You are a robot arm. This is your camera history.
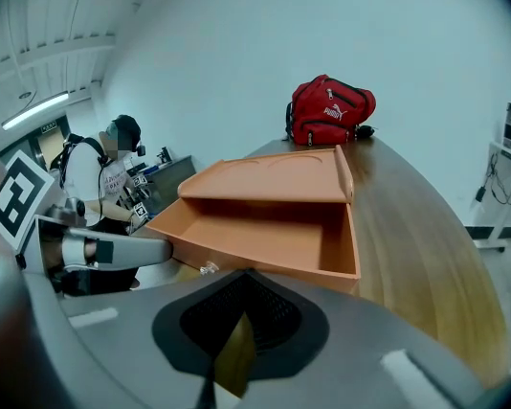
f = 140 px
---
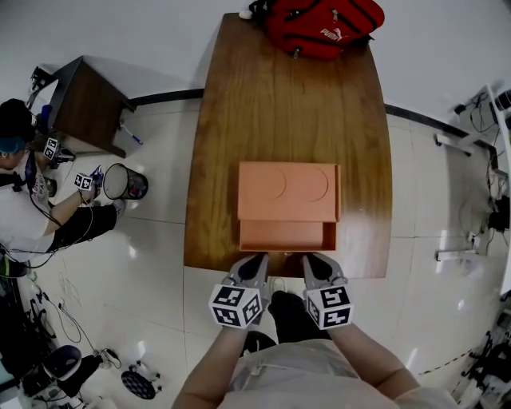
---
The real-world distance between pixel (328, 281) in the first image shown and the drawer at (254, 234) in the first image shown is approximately 12.0 centimeters.
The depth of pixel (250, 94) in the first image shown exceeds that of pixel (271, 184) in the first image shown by 61.7 centimeters.
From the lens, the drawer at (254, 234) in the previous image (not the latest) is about 19.0 centimeters away.
